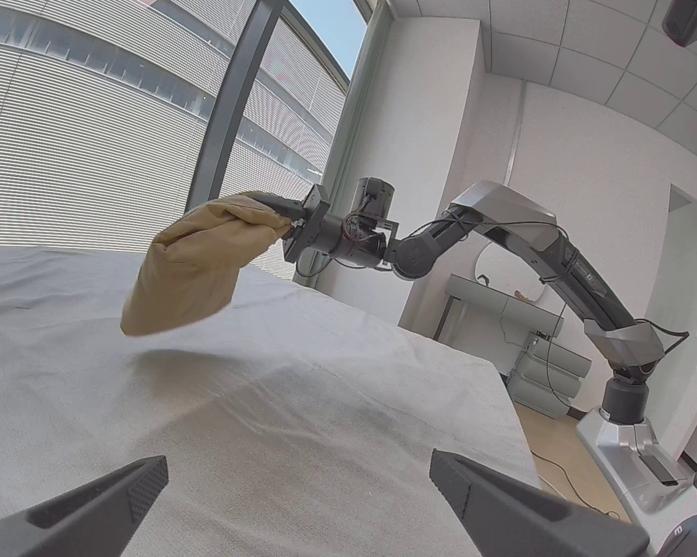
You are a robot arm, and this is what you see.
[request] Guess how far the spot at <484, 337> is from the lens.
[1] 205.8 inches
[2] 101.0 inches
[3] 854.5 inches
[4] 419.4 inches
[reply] [2] 101.0 inches
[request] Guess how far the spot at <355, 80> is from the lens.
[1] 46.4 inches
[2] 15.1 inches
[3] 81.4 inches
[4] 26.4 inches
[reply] [3] 81.4 inches
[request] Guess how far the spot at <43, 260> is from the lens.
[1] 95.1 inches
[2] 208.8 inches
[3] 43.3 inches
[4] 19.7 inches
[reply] [4] 19.7 inches
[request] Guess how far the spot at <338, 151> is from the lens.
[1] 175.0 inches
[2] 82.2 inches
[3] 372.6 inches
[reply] [2] 82.2 inches
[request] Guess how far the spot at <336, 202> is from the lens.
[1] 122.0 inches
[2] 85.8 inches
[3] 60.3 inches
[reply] [2] 85.8 inches
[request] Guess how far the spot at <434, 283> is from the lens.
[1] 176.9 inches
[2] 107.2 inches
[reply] [2] 107.2 inches
